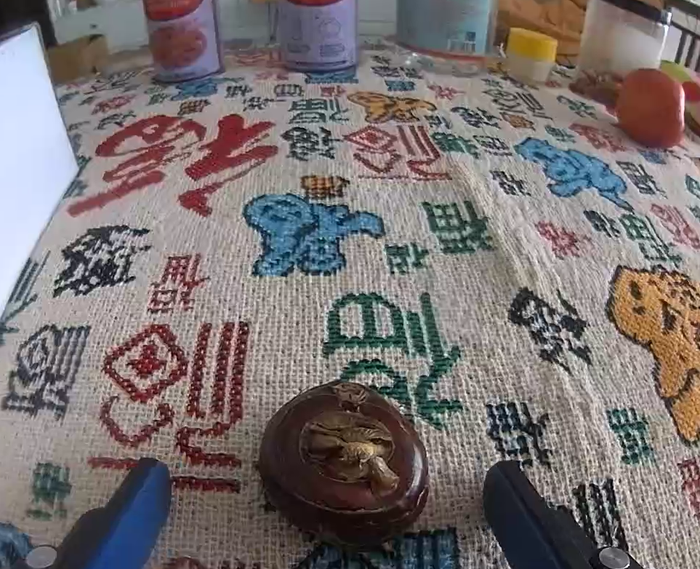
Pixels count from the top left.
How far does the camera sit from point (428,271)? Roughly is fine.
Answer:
0.18 m
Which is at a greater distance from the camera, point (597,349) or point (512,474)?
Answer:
point (597,349)
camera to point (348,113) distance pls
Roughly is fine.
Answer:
0.29 m
